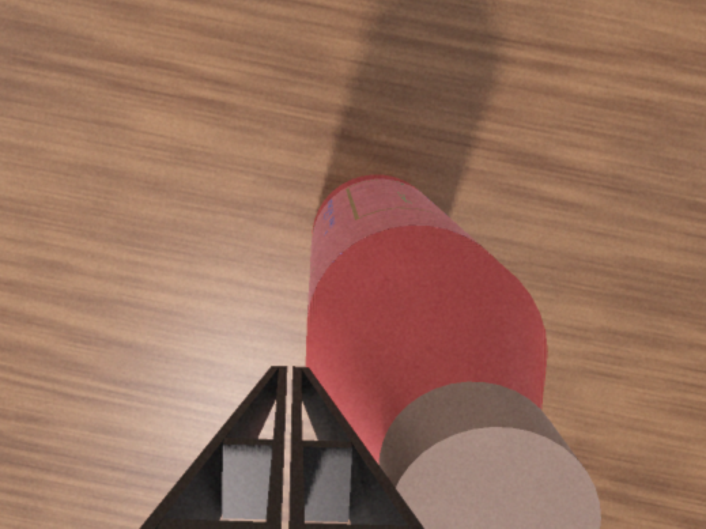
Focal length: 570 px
**Question:** How far apart are the fingertips and the bottle?
**Answer:** 2.7 centimetres

**Question:** How far apart are the fingertips and the spot at (x=562, y=200)?
**Answer:** 18.5 centimetres

**Question:** How far apart are the fingertips and the spot at (x=574, y=333)?
**Answer:** 19.8 centimetres

**Question:** How far apart are the fingertips and the spot at (x=45, y=177)?
**Answer:** 19.0 centimetres

